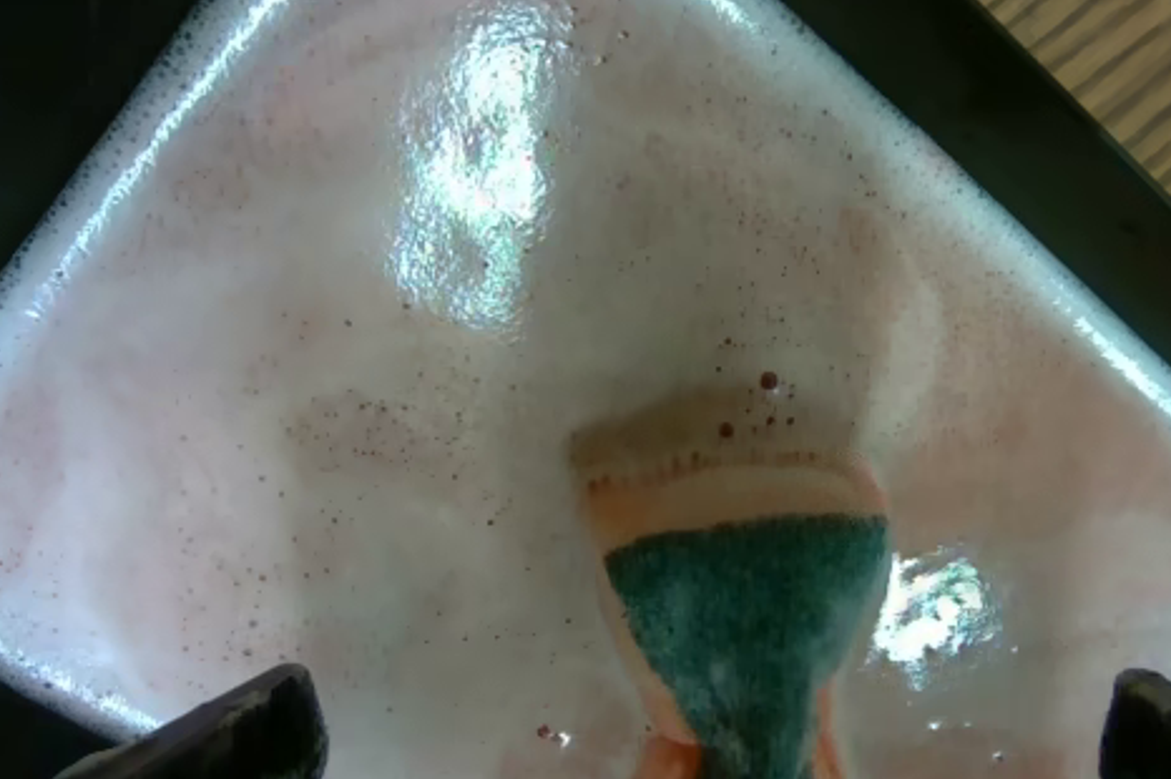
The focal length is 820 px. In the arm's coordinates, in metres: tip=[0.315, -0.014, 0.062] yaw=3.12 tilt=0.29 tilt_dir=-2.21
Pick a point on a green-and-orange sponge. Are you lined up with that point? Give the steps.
Green-and-orange sponge: at (742, 591)
Spot straight below the gripper: (675, 605)
Error right in the picture ≈ 0.010 m
Error up in the picture ≈ 0.002 m
Picture right, in the arm's axes = (cos(yaw), sin(yaw)) = (cos(3.12), sin(3.12)) = (-1.000, 0.022)
Picture up, in the arm's axes = (-sin(yaw), cos(yaw)) = (-0.022, -1.000)
Move = error right × picture right + error up × picture up = 0.010 × (-1.000, 0.022) + 0.002 × (-0.022, -1.000) = (-0.010, -0.002) m
New position = tip + move = (0.315, -0.014) + (-0.010, -0.002) = (0.305, -0.016) m
Length of the move = √((-0.010)² + (-0.002)²) = 0.010 m
Lined up (within 0.02 m)? 0.010 < 0.02, so yes
